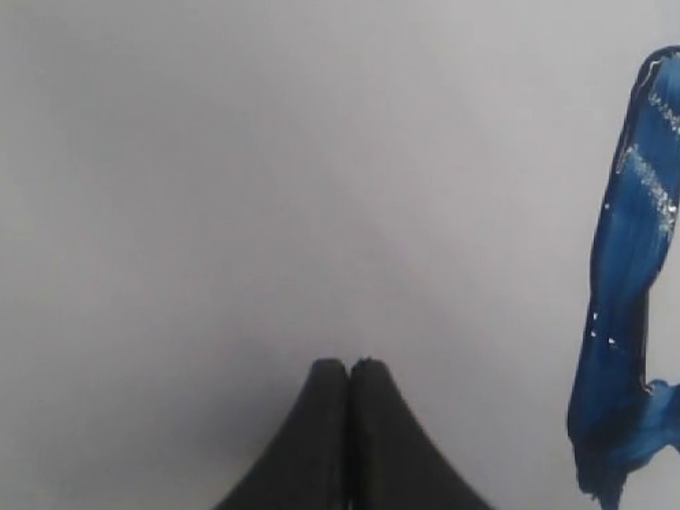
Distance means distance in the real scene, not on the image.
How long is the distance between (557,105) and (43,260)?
0.113 m

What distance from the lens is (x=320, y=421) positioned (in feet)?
0.306

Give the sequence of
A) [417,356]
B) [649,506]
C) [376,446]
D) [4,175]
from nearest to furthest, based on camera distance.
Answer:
[376,446] < [4,175] < [417,356] < [649,506]

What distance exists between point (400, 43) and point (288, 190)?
0.040 m

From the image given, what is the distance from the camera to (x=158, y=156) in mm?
118

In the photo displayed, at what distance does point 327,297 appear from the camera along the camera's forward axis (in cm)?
13.0

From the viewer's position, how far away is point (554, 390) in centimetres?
15.0

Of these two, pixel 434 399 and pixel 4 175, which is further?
pixel 434 399

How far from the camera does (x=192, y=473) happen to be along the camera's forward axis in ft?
0.388

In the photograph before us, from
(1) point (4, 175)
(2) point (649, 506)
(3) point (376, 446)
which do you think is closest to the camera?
(3) point (376, 446)

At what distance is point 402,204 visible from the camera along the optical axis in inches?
5.39

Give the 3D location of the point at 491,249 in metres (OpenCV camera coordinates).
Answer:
(0.033, -0.001, 0.145)

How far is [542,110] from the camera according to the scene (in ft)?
0.498

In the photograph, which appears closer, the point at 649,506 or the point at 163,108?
the point at 163,108

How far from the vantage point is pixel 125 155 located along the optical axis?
11.6 cm

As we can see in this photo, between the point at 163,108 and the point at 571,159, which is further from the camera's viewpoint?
the point at 571,159

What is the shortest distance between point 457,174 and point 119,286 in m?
0.072

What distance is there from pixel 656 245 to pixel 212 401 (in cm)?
11.1

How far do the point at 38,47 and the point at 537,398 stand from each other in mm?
119

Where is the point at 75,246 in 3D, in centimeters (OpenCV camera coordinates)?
(-4.4, -0.1, 11.2)

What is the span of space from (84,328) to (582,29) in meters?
0.127

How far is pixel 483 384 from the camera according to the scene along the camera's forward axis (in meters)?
0.143

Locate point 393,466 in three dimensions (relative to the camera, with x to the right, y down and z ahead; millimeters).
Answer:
(6, 26, 83)
